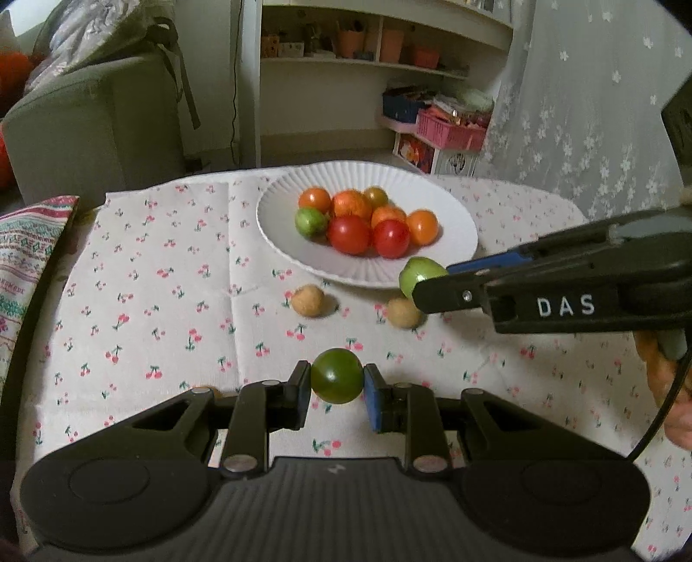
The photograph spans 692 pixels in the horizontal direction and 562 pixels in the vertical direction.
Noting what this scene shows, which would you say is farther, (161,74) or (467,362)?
(161,74)

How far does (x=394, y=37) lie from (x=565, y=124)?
677 millimetres

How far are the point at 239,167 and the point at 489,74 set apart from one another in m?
1.065

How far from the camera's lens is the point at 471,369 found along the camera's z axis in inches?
8.83

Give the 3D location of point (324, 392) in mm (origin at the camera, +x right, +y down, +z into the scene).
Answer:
(-6, 43, 140)

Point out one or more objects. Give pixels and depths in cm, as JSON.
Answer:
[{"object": "dark green tomato", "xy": [337, 375], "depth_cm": 13.8}]

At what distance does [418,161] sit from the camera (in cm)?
124.2

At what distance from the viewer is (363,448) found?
0.593 feet

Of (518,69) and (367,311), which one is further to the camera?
(518,69)

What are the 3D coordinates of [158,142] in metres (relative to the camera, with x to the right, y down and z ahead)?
(-0.348, -0.300, 0.507)

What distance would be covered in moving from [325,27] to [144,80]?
84.4cm

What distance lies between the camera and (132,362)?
0.663ft

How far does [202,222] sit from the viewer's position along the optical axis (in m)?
0.325

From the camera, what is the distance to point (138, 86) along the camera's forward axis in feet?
1.169

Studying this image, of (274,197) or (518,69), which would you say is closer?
(274,197)

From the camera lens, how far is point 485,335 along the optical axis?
248 millimetres

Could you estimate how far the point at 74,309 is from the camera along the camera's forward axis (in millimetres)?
226

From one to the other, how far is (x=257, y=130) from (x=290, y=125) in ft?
1.479
